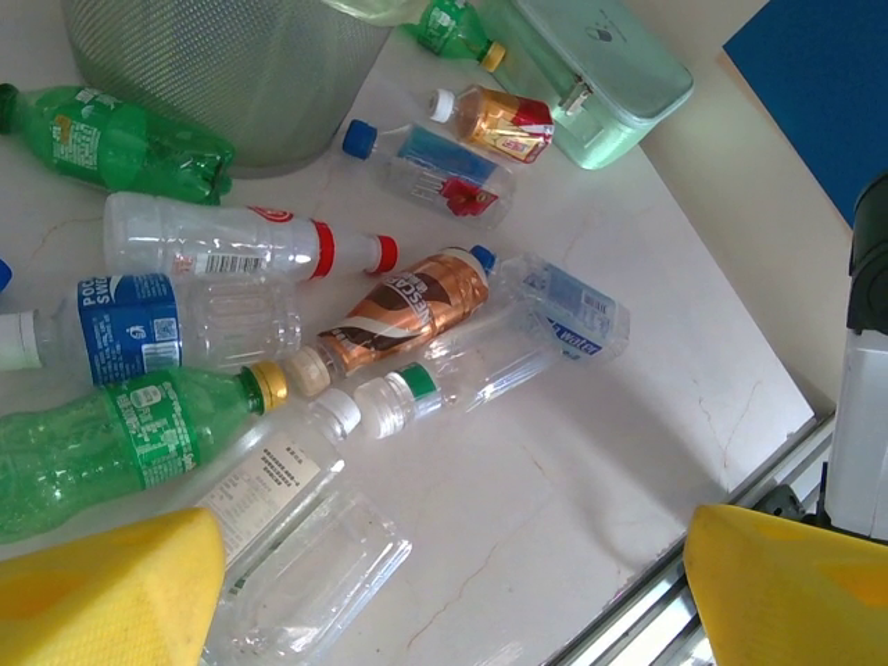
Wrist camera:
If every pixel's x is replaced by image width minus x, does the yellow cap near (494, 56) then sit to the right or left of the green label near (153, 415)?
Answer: left
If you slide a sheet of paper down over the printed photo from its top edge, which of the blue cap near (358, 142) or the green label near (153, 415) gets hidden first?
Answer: the blue cap
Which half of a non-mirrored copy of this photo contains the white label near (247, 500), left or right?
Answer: left
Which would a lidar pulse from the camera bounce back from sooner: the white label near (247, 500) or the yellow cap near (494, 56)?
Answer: the white label
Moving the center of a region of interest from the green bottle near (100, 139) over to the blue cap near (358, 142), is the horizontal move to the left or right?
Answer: right
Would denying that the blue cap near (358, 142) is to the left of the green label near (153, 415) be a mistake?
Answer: no
